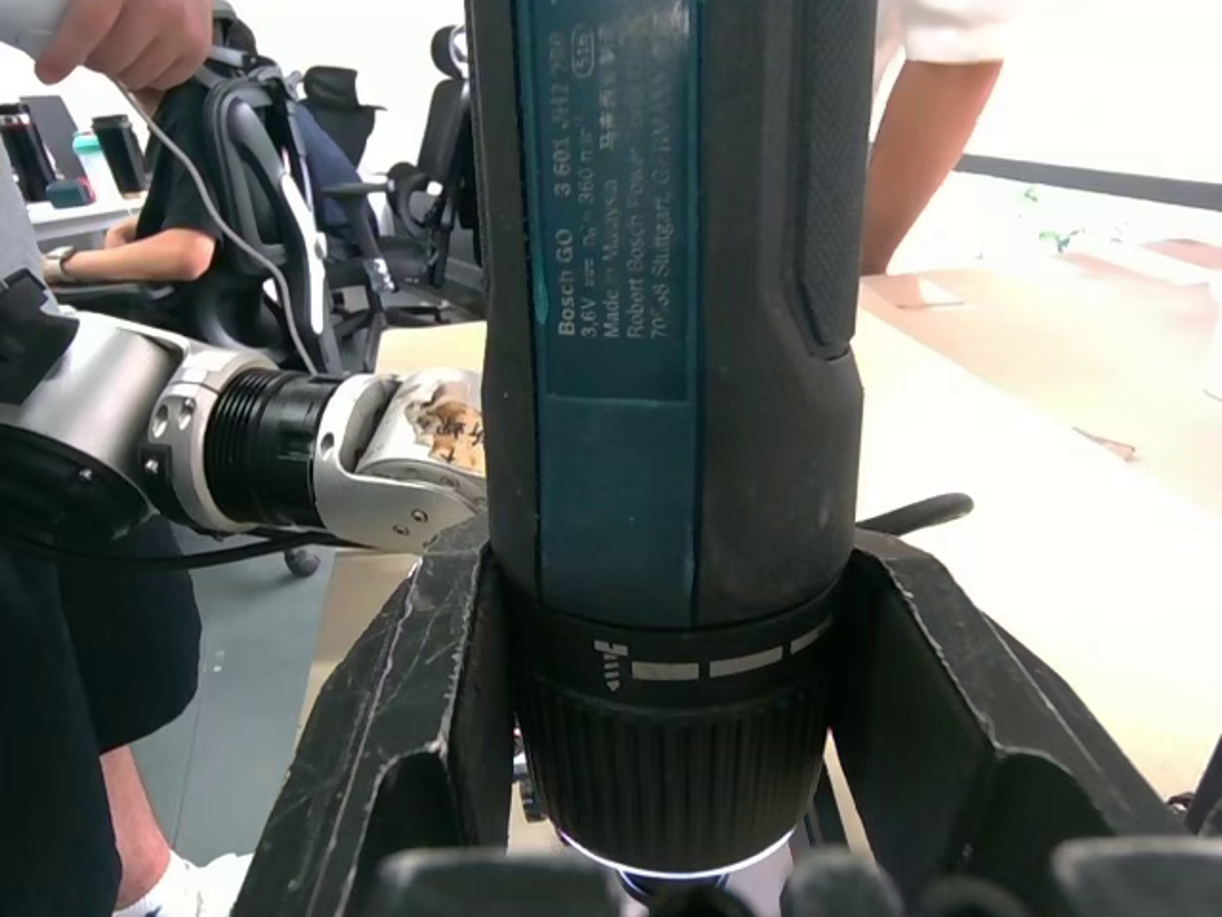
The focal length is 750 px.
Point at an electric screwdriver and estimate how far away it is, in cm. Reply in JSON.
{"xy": [673, 144], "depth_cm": 5.9}
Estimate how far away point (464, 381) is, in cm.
25.5
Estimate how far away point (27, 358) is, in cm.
22.9
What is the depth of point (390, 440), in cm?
24.2
